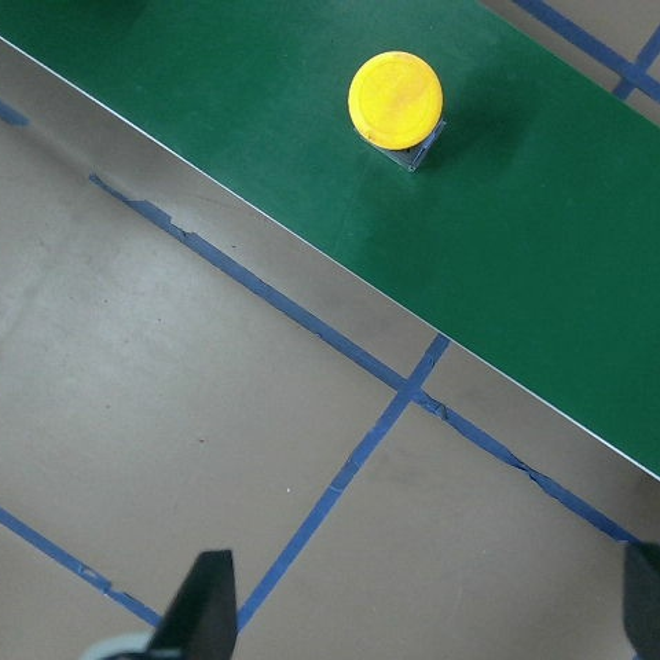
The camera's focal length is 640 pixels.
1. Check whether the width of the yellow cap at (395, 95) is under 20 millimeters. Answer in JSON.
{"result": false}
